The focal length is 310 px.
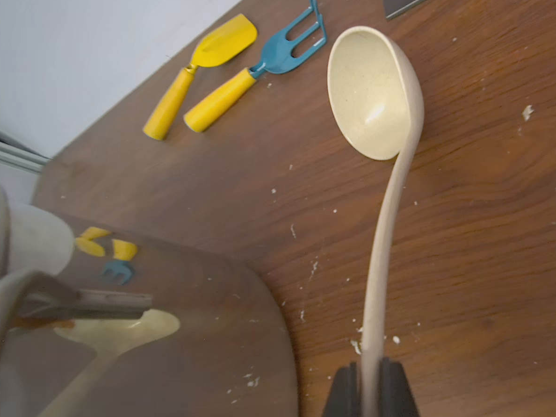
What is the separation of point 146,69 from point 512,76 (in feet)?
2.08

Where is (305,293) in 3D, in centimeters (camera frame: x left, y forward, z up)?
(-2.4, 25.4, -6.3)

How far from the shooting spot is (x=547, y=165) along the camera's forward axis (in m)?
0.16

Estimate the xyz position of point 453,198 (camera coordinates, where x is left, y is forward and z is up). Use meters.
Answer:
(-0.118, 0.191, 0.006)

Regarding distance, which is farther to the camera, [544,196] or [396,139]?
[396,139]

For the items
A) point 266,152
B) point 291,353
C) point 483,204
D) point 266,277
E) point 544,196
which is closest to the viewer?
point 544,196

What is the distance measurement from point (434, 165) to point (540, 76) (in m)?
0.09

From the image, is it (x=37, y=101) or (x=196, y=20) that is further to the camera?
(x=37, y=101)

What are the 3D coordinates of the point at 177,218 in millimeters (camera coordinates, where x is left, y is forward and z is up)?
(112, 415, -11)

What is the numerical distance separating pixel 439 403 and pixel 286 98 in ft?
0.97

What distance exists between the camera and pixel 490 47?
20.1 cm

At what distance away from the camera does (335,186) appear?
0.27 m

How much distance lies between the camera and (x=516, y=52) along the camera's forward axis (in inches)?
7.37

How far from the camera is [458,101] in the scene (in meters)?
0.21

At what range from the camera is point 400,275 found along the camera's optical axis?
203mm

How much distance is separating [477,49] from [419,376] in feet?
0.73

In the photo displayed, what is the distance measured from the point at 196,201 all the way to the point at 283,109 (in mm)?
145

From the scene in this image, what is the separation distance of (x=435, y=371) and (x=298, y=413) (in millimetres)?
100

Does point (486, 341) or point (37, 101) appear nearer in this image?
point (486, 341)

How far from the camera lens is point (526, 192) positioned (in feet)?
0.53

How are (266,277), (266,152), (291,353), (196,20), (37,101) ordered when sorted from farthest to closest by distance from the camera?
(37,101)
(196,20)
(266,152)
(266,277)
(291,353)

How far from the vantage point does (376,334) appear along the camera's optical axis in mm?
91

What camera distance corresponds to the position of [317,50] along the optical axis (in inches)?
13.24
